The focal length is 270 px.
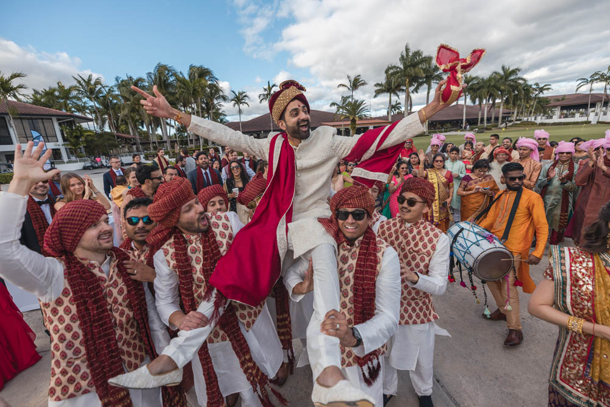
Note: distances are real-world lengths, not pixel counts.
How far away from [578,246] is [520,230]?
5.57ft

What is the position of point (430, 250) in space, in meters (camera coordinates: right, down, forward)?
(1.04, 0.39, 2.22)

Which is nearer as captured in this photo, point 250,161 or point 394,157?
point 394,157

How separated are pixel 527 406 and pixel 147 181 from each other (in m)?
5.20

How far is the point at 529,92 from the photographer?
1845 inches

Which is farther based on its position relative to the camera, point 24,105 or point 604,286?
point 24,105

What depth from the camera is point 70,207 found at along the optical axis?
1695mm

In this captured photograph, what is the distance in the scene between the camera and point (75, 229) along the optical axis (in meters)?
1.68

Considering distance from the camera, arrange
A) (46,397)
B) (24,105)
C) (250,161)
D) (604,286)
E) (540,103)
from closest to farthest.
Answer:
1. (604,286)
2. (46,397)
3. (250,161)
4. (24,105)
5. (540,103)

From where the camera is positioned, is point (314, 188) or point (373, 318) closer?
point (373, 318)

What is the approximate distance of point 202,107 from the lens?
125 ft

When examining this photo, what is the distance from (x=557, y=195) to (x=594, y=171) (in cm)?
125

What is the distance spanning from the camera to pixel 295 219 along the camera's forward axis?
225cm

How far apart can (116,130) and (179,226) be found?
57.6 m

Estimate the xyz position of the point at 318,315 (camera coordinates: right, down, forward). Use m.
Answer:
(0.09, 0.70, 1.67)

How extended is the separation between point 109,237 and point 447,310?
159 inches

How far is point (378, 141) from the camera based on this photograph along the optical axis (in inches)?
88.4

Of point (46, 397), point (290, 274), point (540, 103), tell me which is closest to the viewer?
point (290, 274)

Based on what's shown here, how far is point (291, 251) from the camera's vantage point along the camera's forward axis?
2240mm

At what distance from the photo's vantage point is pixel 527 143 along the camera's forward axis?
5410 millimetres

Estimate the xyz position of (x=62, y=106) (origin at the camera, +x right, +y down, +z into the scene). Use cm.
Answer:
(-3659, -1463, 4031)

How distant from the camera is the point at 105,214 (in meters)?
1.85

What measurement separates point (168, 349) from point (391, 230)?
196cm
